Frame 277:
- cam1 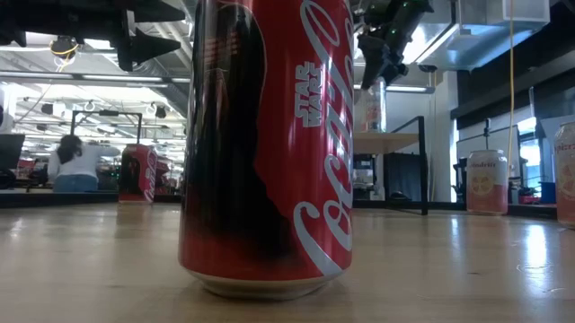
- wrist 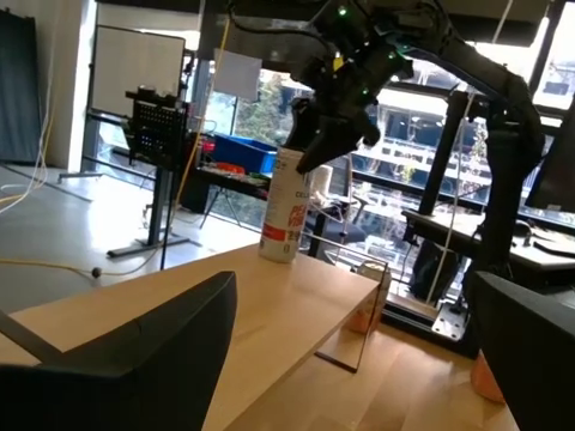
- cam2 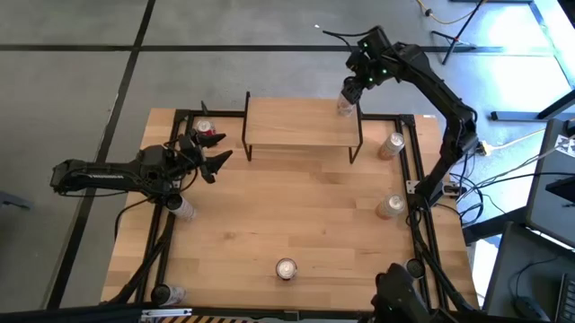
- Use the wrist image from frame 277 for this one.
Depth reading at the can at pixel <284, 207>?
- 0.51 m
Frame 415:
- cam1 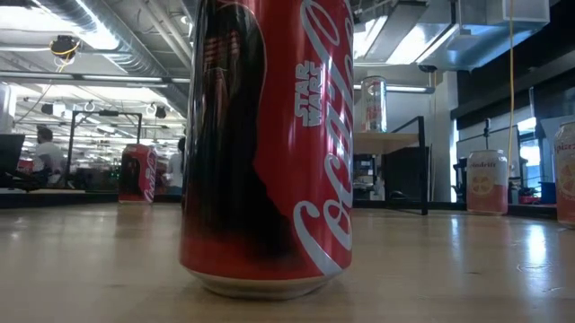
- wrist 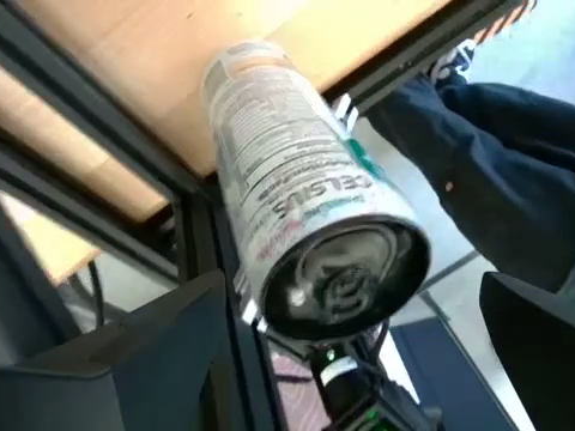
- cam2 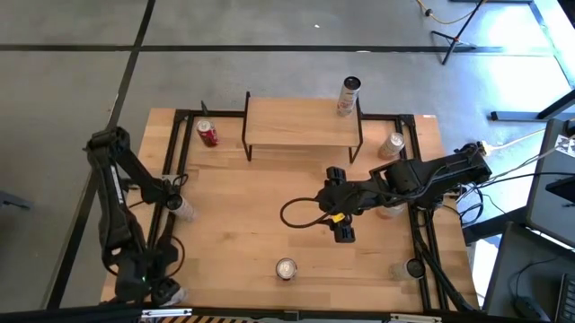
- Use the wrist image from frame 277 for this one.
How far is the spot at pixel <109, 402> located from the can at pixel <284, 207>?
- 0.46 m
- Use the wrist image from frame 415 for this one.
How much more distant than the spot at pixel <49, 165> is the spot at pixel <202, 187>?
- 0.04 m
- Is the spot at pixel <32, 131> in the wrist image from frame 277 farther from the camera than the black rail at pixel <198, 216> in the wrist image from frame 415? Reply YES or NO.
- YES
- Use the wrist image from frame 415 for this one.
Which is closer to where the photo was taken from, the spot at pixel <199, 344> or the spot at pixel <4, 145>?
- the spot at pixel <199, 344>
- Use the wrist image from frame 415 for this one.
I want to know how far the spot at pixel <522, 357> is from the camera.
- 0.08 m
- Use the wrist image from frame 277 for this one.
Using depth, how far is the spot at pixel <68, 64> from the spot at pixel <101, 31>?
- 0.81 m
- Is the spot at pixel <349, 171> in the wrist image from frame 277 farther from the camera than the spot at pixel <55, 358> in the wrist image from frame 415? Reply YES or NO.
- YES
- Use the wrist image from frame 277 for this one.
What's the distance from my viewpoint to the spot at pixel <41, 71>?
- 4.46 m
